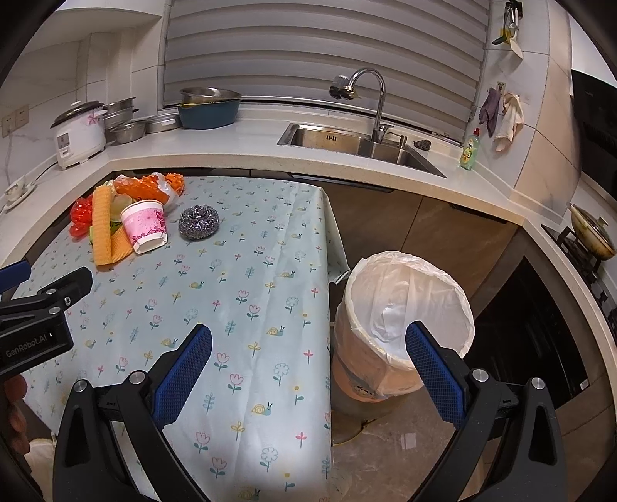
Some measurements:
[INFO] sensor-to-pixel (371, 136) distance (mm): 988
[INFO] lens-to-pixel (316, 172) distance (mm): 595
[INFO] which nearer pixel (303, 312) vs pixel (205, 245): pixel (303, 312)
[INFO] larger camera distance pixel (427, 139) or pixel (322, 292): pixel (427, 139)
